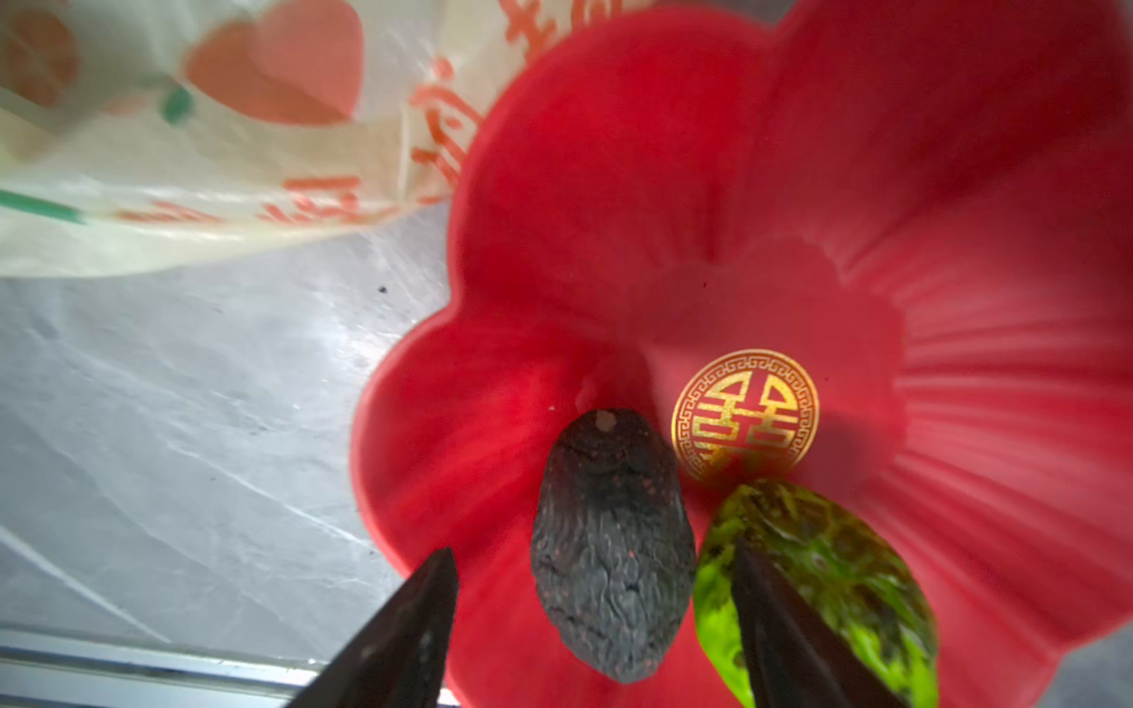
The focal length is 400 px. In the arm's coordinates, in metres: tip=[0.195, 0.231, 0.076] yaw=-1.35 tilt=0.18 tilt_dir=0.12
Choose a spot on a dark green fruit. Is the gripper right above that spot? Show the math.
Dark green fruit: at (611, 539)
Spot straight below the gripper: (584, 511)
Gap right in the picture: about 0.008 m
Gap up in the picture: about -0.007 m
Picture right, in the arm's axes = (cos(yaw), sin(yaw)) = (cos(-1.35), sin(-1.35)) = (0.219, -0.976)
Picture up, in the arm's axes = (-sin(yaw), cos(yaw)) = (0.976, 0.219)
Move = gap right * picture right + gap up * picture up = 0.008 * (0.219, -0.976) + (-0.007) * (0.976, 0.219) = (-0.005, -0.009) m
Goal = tip + move = (0.195, 0.231) + (-0.005, -0.009) = (0.190, 0.222) m
Length of the move = sqrt((-0.005)^2 + (-0.009)^2) = 0.010 m
Lined up (within 0.02 m)? 0.010 < 0.02, so yes
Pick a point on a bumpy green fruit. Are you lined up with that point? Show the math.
Bumpy green fruit: at (840, 564)
Spot straight below the gripper: (584, 511)
Gap right in the picture: about 0.079 m
Gap up in the picture: about -0.021 m
Picture right, in the arm's axes = (cos(yaw), sin(yaw)) = (cos(-1.35), sin(-1.35)) = (0.219, -0.976)
Picture up, in the arm's axes = (-sin(yaw), cos(yaw)) = (0.976, 0.219)
Move = gap right * picture right + gap up * picture up = 0.079 * (0.219, -0.976) + (-0.021) * (0.976, 0.219) = (-0.003, -0.082) m
Goal = tip + move = (0.195, 0.231) + (-0.003, -0.082) = (0.192, 0.149) m
Length of the move = sqrt((-0.003)^2 + (-0.082)^2) = 0.082 m
Lined up (within 0.02 m)? 0.082 >= 0.02, so no
